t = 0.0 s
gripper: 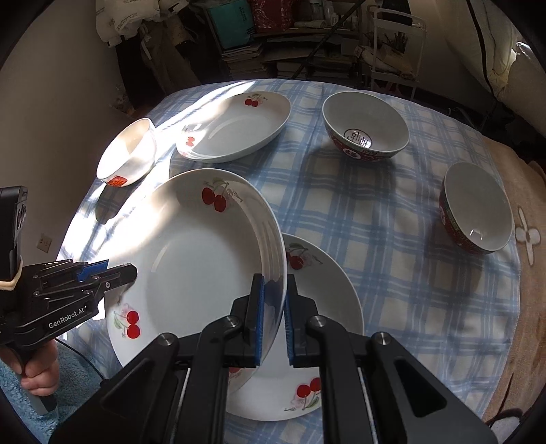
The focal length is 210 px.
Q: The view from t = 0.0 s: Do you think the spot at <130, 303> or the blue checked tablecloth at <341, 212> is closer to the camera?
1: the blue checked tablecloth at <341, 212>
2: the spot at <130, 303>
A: 2
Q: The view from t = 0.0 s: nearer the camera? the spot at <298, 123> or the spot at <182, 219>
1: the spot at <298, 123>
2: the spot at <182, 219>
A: 2
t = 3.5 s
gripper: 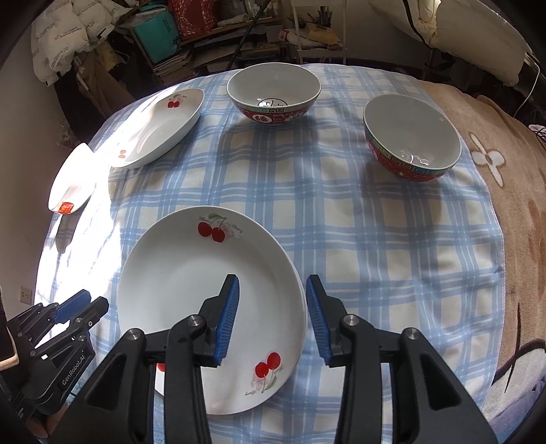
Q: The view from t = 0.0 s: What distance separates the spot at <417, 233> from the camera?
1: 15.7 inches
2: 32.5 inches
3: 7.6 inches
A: 3
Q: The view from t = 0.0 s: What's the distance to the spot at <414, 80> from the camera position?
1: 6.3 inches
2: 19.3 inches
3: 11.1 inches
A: 2
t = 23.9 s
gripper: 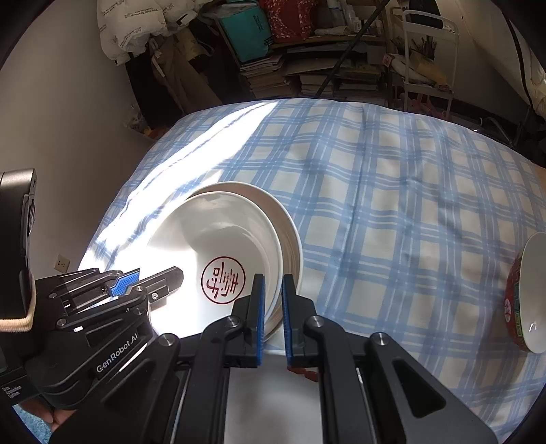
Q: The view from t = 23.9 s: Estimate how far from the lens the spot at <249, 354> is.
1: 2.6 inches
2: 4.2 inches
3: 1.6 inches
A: 1
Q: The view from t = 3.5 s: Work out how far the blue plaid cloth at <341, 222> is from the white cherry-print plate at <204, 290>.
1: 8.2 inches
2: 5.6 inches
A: 2
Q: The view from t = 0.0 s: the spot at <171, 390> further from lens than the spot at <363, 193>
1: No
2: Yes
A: 1
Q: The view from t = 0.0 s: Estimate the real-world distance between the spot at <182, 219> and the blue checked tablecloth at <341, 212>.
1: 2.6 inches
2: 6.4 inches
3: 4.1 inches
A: 2
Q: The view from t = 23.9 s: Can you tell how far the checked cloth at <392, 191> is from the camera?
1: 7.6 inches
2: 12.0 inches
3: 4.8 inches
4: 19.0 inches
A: 1
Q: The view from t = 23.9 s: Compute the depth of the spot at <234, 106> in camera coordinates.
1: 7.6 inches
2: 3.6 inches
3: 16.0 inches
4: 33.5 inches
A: 3
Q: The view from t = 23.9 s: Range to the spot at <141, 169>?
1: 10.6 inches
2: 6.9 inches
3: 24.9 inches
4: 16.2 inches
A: 4
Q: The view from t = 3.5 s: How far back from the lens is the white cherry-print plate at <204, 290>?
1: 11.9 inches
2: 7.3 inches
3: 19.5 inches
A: 2
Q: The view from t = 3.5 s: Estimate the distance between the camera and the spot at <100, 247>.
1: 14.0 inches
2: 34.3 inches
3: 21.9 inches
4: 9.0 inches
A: 4
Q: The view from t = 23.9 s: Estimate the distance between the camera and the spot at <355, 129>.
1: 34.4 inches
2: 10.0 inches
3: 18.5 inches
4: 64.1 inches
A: 2
